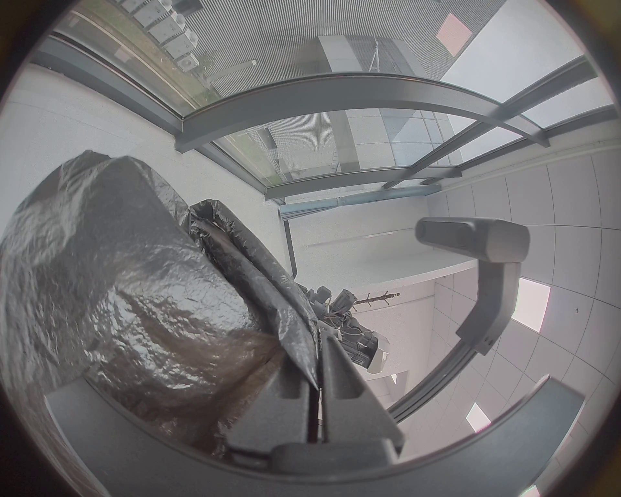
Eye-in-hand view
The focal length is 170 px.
Not the pixel distance, the real one: how far is the spot at pixel <209, 122> from the spot at pixel <378, 339>?
99.4 cm
Not the pixel distance, the real one: how far is the spot at pixel <279, 107> from the spot at pixel <216, 124>?
24.6 cm
Not the pixel distance, the real one: how far is the spot at pixel <270, 194> from the spot at pixel <270, 107>?
129.7 cm
So how far away from us is the spot at pixel <270, 107> in this picture?
46.9 cm
What distance is the spot at pixel <279, 107> from the camera at?
47.1 cm
